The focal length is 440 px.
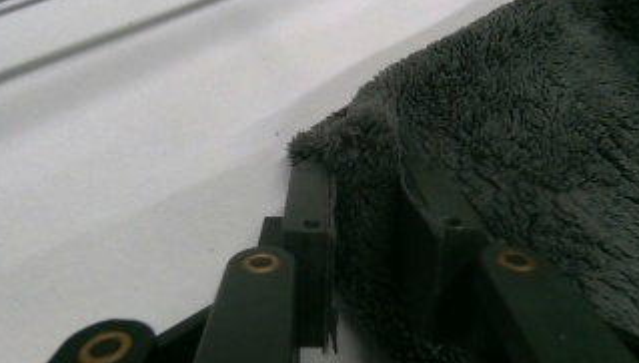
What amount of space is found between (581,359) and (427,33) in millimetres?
122

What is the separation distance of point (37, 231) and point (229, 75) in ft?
0.206

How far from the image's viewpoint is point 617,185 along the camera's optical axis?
4.38 inches

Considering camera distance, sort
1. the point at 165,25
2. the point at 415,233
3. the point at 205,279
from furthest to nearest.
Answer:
the point at 165,25
the point at 205,279
the point at 415,233

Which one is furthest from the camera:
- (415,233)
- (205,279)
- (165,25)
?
(165,25)

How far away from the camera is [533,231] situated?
4.01 inches

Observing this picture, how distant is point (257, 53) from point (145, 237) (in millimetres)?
63

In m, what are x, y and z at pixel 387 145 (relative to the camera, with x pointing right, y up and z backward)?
(0.015, 0.008, -0.093)

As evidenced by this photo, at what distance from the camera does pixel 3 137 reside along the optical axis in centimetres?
10.5

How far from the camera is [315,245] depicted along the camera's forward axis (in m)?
0.070

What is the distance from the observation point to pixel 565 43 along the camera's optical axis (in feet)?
0.433

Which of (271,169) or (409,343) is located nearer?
(409,343)

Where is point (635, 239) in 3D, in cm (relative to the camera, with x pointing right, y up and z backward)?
(7.6, -1.4, -10.4)

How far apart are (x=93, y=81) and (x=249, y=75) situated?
4.2 centimetres

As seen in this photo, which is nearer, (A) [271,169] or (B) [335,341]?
(B) [335,341]

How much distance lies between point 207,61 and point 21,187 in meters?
0.057

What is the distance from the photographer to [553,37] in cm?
13.2

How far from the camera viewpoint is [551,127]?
116mm

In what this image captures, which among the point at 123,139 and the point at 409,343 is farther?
the point at 123,139

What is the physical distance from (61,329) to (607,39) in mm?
174

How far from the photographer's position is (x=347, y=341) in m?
0.095

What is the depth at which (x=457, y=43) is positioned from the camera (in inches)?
4.66

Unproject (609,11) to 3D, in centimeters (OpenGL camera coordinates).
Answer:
(9.4, 5.5, -13.8)
